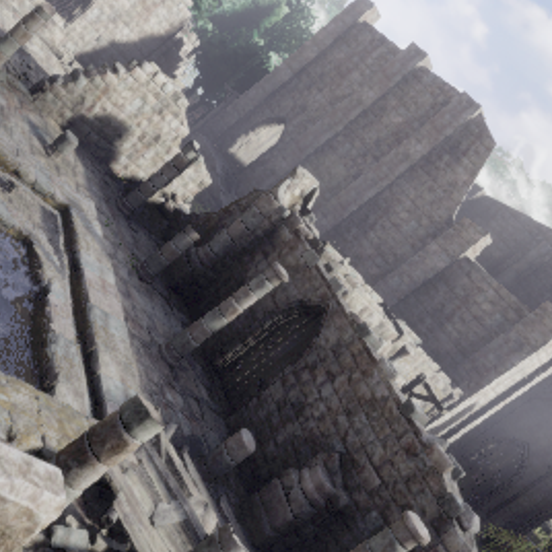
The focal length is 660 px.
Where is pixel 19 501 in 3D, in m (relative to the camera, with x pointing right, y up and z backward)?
(-1.13, -0.95, -3.01)

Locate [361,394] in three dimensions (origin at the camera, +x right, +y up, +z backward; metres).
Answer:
(2.10, -2.83, -17.76)

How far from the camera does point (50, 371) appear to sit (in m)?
13.8

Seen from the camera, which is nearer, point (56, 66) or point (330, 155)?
point (56, 66)

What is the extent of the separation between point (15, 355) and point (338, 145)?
2495 centimetres

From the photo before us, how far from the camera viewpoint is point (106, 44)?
30.9 m

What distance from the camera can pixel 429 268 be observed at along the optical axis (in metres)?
31.0

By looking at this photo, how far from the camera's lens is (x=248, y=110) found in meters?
37.5

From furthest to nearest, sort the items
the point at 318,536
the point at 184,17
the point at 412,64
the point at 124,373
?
1. the point at 412,64
2. the point at 184,17
3. the point at 318,536
4. the point at 124,373

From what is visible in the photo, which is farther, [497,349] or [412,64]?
[412,64]

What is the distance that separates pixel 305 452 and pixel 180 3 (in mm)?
22948

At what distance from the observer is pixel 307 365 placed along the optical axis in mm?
18918

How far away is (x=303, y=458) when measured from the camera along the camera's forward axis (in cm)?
1773

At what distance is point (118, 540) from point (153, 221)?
14366 millimetres

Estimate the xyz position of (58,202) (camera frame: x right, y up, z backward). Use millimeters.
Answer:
(-6180, 2141, -18171)

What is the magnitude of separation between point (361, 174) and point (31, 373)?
78.2ft

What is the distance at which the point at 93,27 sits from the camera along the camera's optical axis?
1186 inches

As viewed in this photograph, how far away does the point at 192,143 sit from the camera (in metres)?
26.5

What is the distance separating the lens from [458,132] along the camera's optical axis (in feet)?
106

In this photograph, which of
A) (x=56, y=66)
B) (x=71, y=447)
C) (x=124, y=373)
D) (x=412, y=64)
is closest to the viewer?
(x=71, y=447)

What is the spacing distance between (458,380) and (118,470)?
19855mm

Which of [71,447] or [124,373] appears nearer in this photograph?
[71,447]

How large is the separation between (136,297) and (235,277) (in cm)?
391
